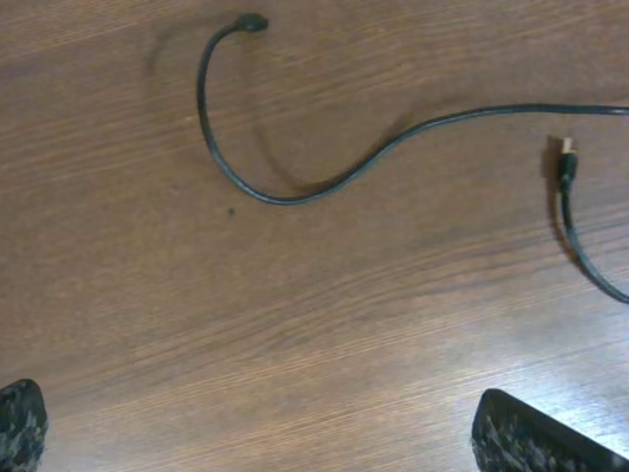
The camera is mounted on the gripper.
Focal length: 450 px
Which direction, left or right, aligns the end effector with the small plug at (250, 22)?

left

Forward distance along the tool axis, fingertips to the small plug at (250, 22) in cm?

32.0

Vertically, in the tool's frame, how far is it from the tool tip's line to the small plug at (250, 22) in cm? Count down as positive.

-7.8

